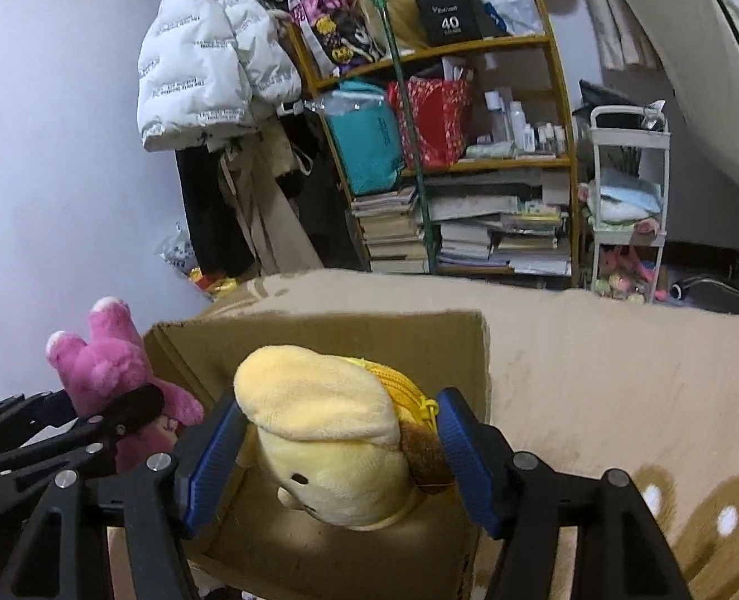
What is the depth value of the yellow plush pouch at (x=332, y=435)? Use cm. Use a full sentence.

From the viewpoint of this photo, the yellow plush pouch at (x=332, y=435) is 8.7cm away.

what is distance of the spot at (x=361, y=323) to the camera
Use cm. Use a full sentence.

The camera sees the spot at (x=361, y=323) at a depth of 18.7cm.

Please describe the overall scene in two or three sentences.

Black gripper jaws with blue inner pads are positioned around a yellow plush item above an open cardboard box, while another black gripper at the left holds a pink plush toy. The box rests on a beige, blanket-like surface. In the background are a wooden shelf filled with books, bags and bottles, some hanging clothes, and a small white cart.

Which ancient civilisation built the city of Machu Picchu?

The Inca civilisation

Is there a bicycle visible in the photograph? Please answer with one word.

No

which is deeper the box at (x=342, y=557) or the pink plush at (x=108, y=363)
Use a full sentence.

Out of the box at (x=342, y=557) and the pink plush at (x=108, y=363), the one further from the camera is the box.

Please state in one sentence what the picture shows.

The picture shows robotic grippers handling plush toys over an open cardboard box in a cluttered room.

